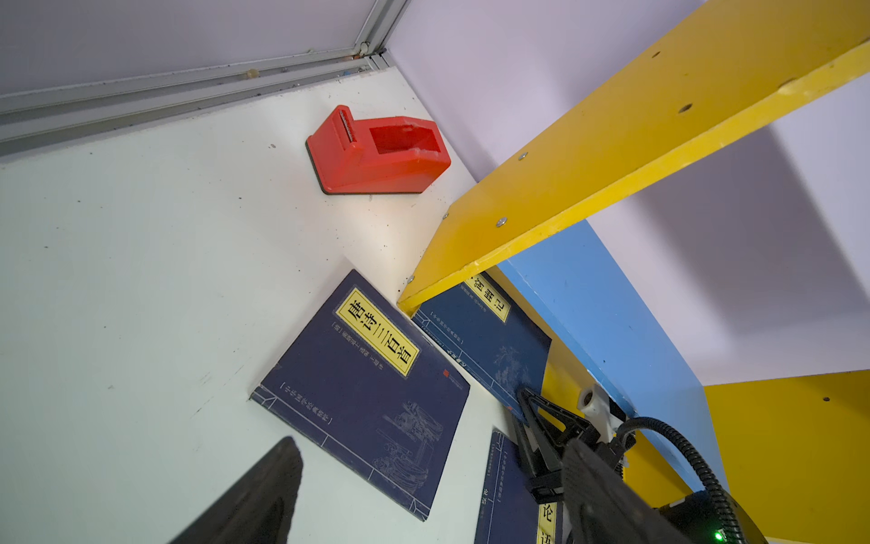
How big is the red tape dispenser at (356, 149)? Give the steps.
Actual size ≈ 16.1 cm
Edge pixels: (307, 150), (446, 148)
Size in the image = √((446 − 307)² + (150 − 148)²) = 139 px
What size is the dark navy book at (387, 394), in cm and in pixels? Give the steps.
Actual size ≈ 19.1 cm
Edge pixels: (301, 332), (452, 441)
Size in the image = √((452 − 301)² + (441 − 332)²) = 186 px
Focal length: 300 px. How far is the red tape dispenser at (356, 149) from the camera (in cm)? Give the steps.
Distance from the camera = focal length × actual size ÷ size in the image = 300 × 16.1 ÷ 139 = 34.7 cm
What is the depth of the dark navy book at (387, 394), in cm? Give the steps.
Distance from the camera = focal length × actual size ÷ size in the image = 300 × 19.1 ÷ 186 = 30.8 cm
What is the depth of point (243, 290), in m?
0.253
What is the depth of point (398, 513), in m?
0.275
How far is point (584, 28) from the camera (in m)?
0.407
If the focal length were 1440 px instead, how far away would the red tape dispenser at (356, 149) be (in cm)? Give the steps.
Distance from the camera = focal length × actual size ÷ size in the image = 1440 × 16.1 ÷ 139 = 166.8 cm
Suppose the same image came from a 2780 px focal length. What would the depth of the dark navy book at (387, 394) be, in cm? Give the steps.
Distance from the camera = focal length × actual size ÷ size in the image = 2780 × 19.1 ÷ 186 = 285.5 cm
